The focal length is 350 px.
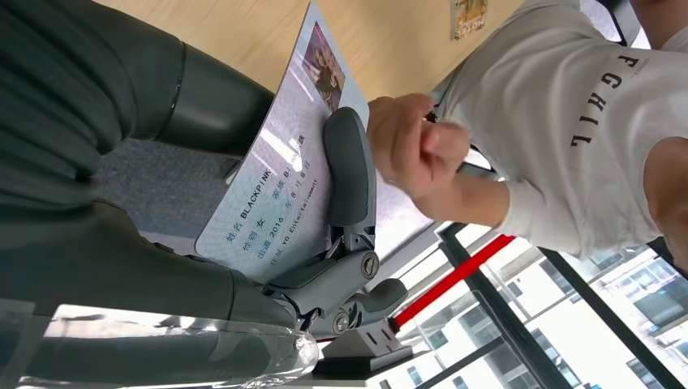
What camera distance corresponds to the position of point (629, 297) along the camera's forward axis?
278.4 cm

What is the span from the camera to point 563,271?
9.891 ft

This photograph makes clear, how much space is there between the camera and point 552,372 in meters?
2.770

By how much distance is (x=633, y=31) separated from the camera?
897 millimetres

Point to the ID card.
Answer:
[280,174]

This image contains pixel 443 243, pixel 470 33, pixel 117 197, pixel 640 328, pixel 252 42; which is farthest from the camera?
pixel 443 243

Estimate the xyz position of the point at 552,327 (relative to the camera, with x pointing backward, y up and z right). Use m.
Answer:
(-2.972, -1.107, 1.796)

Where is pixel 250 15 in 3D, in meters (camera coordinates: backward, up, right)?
(-0.358, 0.189, -0.095)

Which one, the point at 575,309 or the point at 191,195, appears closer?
the point at 191,195

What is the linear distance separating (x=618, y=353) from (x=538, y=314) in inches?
23.26

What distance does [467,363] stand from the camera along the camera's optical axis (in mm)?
3276

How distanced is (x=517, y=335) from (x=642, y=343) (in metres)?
0.845

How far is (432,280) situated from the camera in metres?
4.022

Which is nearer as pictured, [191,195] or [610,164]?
[610,164]

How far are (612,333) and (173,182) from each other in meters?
3.288

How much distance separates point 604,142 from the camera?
1.789 feet

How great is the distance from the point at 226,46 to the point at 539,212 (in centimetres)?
54.3

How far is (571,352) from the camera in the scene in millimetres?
2833
